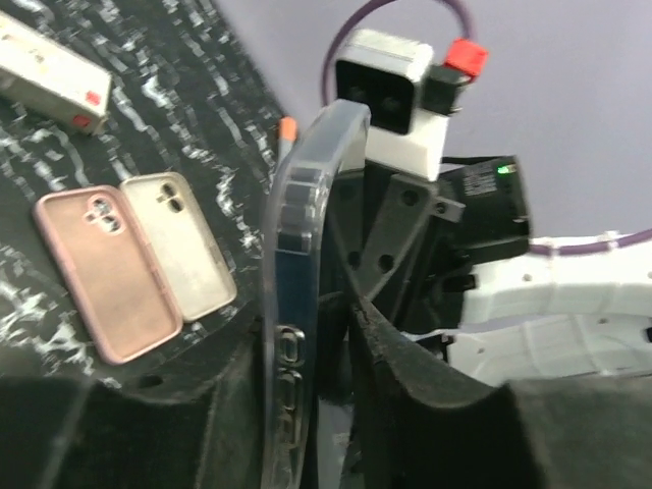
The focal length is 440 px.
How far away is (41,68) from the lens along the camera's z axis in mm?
366

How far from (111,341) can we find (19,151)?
176 millimetres

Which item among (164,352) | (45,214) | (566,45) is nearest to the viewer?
(45,214)

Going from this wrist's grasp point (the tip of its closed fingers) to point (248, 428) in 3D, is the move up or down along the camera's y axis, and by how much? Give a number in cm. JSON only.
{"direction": "down", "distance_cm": 2.1}

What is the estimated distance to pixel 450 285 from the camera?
330 mm

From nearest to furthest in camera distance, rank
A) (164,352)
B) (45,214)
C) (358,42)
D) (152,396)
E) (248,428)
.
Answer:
(152,396) < (248,428) < (358,42) < (45,214) < (164,352)

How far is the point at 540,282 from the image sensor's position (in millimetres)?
331

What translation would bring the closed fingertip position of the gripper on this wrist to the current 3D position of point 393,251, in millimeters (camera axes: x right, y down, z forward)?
(36, -16, 54)

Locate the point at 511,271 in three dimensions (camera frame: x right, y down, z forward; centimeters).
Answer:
(14.1, 2.0, 33.5)

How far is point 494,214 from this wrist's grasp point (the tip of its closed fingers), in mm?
173

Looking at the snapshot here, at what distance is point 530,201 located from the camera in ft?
2.198

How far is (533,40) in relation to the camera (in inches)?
22.93

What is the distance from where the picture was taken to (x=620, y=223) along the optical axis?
2.091 ft

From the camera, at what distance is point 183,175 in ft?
1.606

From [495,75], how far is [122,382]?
59.3 cm

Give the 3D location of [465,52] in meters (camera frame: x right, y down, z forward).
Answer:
(0.066, -0.092, 0.211)

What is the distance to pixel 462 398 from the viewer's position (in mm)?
66

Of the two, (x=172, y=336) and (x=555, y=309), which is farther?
(x=172, y=336)

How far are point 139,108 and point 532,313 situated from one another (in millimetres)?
439

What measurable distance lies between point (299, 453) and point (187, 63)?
22.45 inches

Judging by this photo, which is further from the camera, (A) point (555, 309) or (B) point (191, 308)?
(B) point (191, 308)

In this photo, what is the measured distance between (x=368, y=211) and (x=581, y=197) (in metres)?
0.556

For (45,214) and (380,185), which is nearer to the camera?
(380,185)

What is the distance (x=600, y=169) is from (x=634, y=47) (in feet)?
0.512

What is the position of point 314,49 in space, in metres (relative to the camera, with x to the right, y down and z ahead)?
(-0.019, -0.308, 0.695)

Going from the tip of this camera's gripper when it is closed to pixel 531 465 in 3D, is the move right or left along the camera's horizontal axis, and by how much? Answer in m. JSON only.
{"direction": "right", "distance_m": 0.024}

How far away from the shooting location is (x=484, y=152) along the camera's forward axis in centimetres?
66.6
